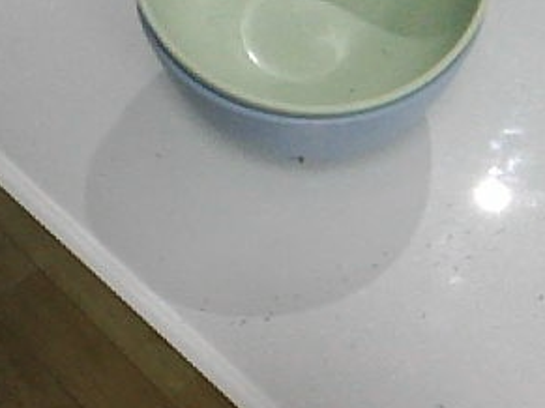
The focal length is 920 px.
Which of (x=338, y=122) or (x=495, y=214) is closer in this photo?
(x=338, y=122)

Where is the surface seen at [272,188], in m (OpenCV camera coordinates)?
(0.000, -0.007, 0.383)

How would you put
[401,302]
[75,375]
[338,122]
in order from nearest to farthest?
[338,122], [401,302], [75,375]

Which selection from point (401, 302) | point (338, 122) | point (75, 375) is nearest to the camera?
point (338, 122)

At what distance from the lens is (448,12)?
1.218 feet

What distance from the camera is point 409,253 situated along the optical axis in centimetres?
36.5

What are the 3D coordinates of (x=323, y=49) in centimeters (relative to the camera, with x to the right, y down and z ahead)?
(2.2, -6.6, 40.3)

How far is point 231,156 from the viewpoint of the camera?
392 mm

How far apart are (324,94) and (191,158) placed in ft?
0.203

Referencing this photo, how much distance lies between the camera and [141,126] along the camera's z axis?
401 mm

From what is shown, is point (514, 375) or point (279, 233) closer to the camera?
point (514, 375)

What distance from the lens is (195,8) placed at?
387 millimetres

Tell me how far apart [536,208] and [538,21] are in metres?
0.101

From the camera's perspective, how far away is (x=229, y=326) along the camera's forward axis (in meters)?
0.351

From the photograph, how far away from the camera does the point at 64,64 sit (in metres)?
0.419

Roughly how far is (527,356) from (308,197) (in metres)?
0.108

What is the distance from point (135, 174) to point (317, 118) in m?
0.096

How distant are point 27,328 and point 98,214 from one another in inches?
34.08

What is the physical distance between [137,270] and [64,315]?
873 mm

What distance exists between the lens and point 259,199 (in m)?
0.380

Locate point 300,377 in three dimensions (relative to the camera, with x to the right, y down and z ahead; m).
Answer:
(0.010, 0.064, 0.340)

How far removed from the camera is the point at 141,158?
392mm
